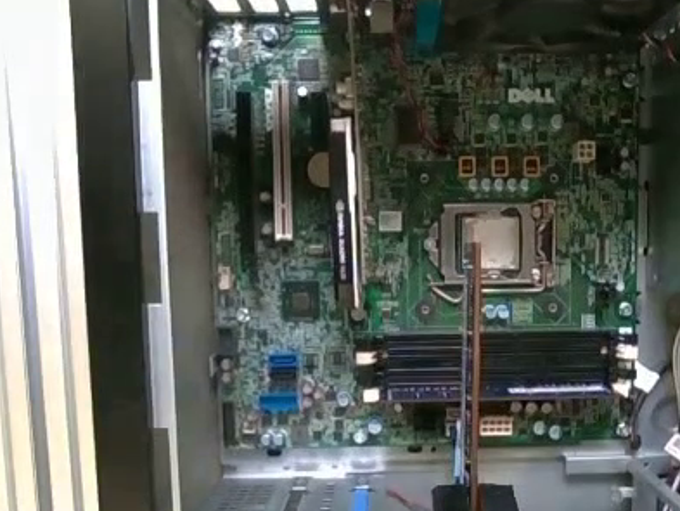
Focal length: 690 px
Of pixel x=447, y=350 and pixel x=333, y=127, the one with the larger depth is pixel x=447, y=350.
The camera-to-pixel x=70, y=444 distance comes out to 42.2 centimeters.
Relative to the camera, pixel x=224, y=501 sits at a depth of 37.0 centimeters.
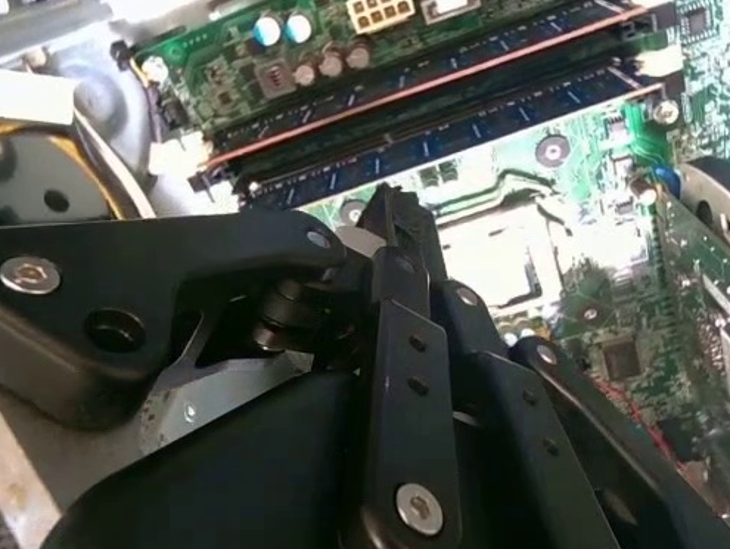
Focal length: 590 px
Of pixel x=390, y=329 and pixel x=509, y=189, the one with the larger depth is pixel x=509, y=189.
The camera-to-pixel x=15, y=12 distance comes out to 15.0 centimeters.
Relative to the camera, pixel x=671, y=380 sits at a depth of 25.8 centimeters.
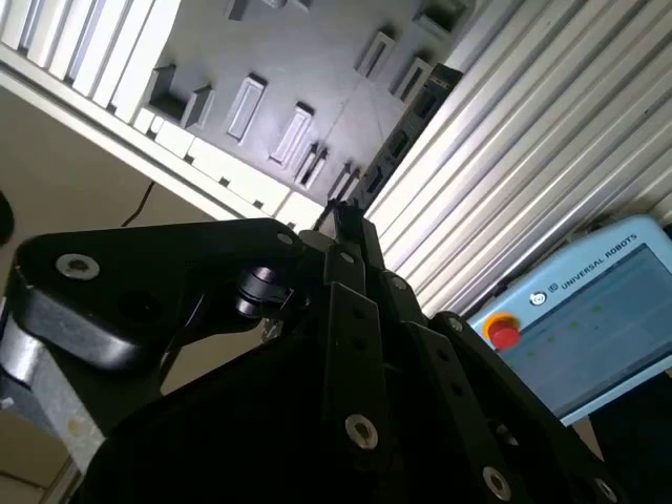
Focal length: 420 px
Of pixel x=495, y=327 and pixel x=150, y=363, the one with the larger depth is pixel x=495, y=327.
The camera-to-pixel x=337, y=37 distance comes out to 34.1 centimeters.
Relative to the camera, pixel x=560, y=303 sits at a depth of 42.1 centimeters.
